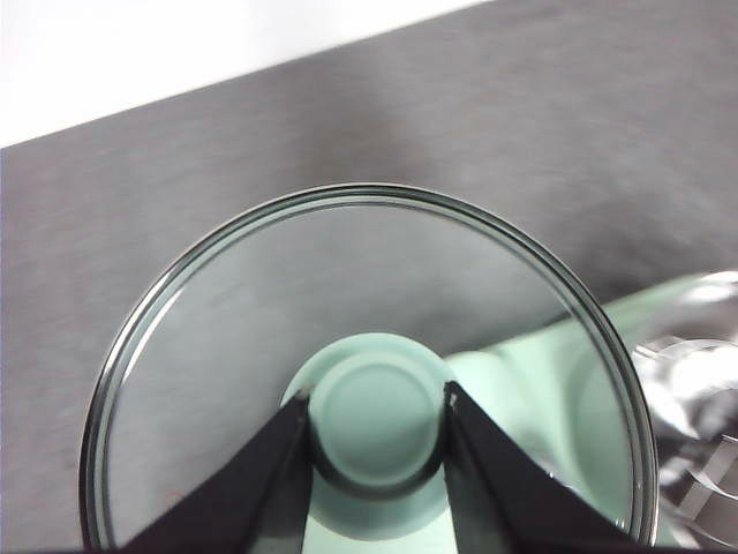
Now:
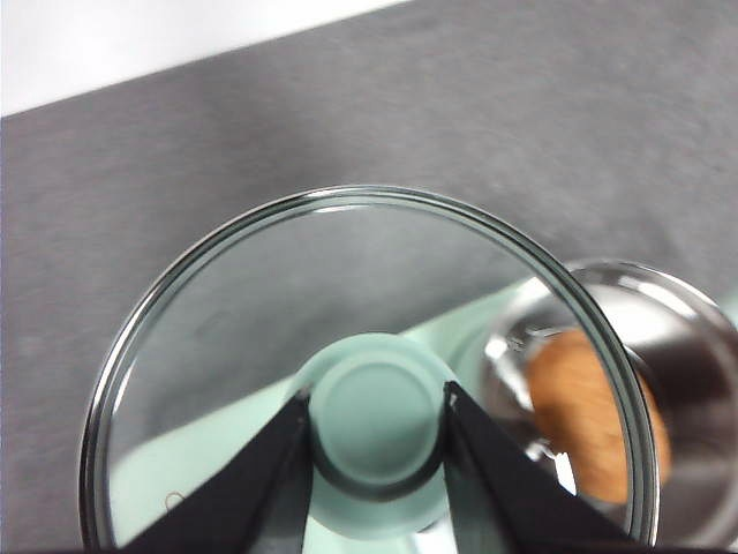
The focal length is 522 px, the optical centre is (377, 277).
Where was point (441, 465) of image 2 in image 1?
on the gripper
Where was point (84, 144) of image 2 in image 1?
[207, 133]
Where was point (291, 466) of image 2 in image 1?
on the gripper
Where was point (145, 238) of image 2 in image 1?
hidden
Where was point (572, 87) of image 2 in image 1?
[710, 80]
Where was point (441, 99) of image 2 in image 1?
[564, 92]
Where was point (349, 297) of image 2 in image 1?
[464, 295]
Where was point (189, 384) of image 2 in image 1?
hidden
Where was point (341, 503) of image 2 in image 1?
moved
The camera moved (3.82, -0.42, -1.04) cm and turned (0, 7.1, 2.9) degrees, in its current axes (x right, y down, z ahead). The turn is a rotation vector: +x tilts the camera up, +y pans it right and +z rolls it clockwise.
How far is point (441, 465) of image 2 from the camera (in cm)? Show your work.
Same point in image 1: it moves with the camera, so can't triangulate
Depth: about 10.9 cm
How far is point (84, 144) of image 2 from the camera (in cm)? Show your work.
Same point in image 1: (207, 133)
Lens distortion: small
With the camera's turn undone = (207, 133) rotated by (0, -7.1, -2.9) degrees = (124, 137)
Disparity in x = 124 - 84 = 40 px
Pixels from centre = 124 - 377 = -253 px
Depth = (focal length * move right - pixels from centre * move ahead) / disparity = (522 * 3.82 - (-253) * (-1.04)) / 40 = (1994.04 - 263.12) / 40 = 1730.92 / 40 = 43.3 cm
